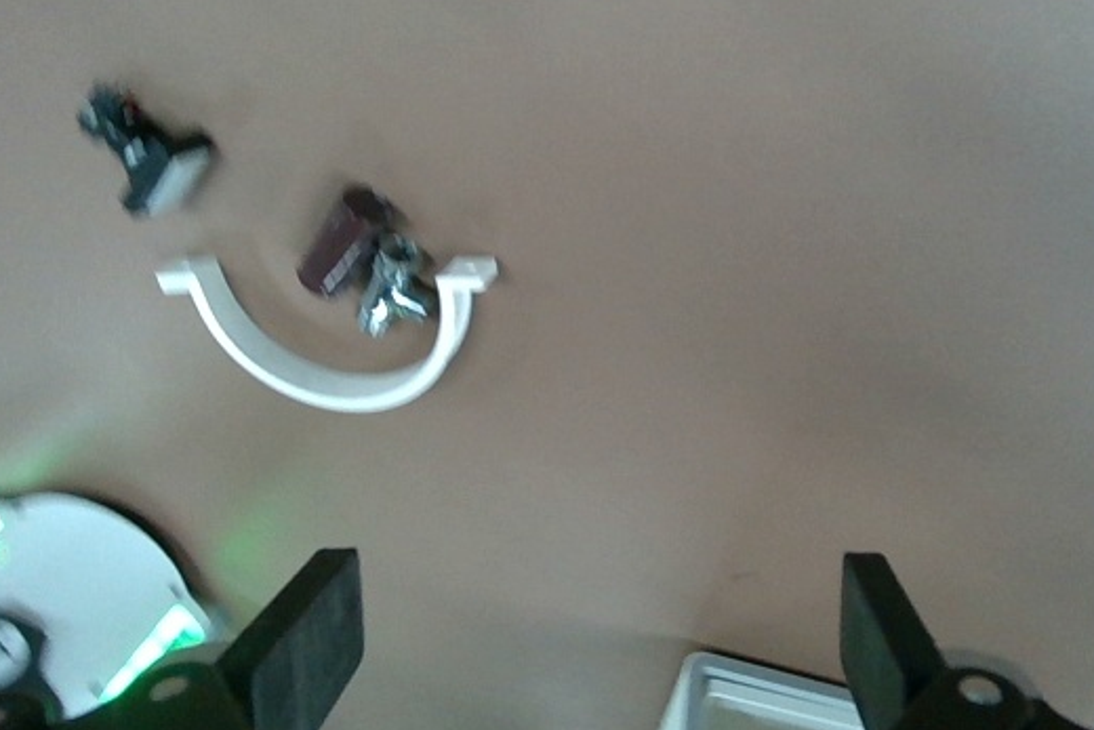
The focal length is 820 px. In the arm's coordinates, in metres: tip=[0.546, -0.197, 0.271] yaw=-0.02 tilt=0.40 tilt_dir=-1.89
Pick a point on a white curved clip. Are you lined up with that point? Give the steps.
White curved clip: at (335, 390)
Going straight down, the gripper lands at: (697, 162)
Error right in the picture ~ -0.219 m
Error up in the picture ~ -0.147 m
Picture right, in the arm's axes = (cos(yaw), sin(yaw)) = (cos(-0.02), sin(-0.02)) = (1.000, -0.020)
Picture up, in the arm's axes = (-sin(yaw), cos(yaw)) = (0.020, 1.000)
Move = error right * picture right + error up * picture up = -0.219 * (1.000, -0.020) + (-0.147) * (0.020, 1.000) = (-0.222, -0.143) m
New position = tip + move = (0.546, -0.197) + (-0.222, -0.143) = (0.324, -0.340) m
Distance to move = sqrt((-0.222)**2 + (-0.143)**2) = 0.264 m
Lined up (within 0.02 m)? 0.264 >= 0.02, so no
